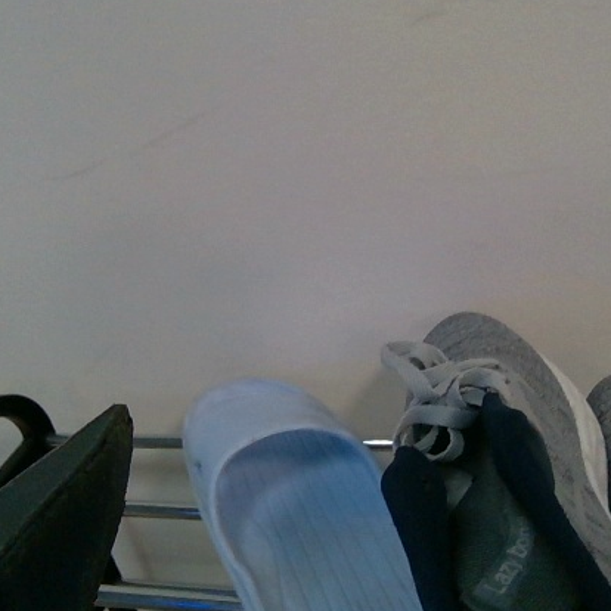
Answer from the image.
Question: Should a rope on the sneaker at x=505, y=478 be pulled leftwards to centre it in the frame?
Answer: Yes.

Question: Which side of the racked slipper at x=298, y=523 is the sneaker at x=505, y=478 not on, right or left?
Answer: Left.

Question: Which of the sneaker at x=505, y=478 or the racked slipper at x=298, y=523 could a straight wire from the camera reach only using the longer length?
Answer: The racked slipper.

